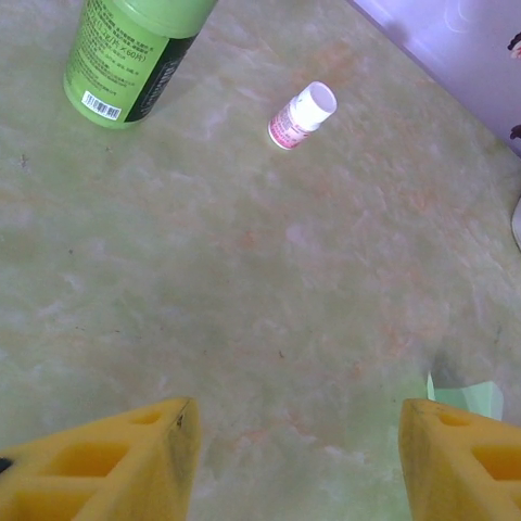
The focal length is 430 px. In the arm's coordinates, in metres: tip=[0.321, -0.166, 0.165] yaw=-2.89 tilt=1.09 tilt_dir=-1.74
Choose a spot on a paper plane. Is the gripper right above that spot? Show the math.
Paper plane: at (471, 396)
Going straight down, the gripper lands at: (108, 423)
Gap right in the image ≈ 0.309 m
Gap up in the image ≈ 0.038 m
Image right, in the arm's axes = (cos(yaw), sin(yaw)) = (cos(-2.89), sin(-2.89)) = (-0.969, -0.249)
Image up, in the arm's axes = (-sin(yaw), cos(yaw)) = (0.249, -0.969)
Move = gap right * image right + gap up * image up = 0.309 * (-0.969, -0.249) + 0.038 * (0.249, -0.969) = (-0.290, -0.114) m
New position = tip + move = (0.321, -0.166) + (-0.290, -0.114) = (0.031, -0.280) m
Distance to move = sqrt((-0.290)^2 + (-0.114)^2) = 0.312 m
Lined up (within 0.02 m)? 0.312 >= 0.02, so no
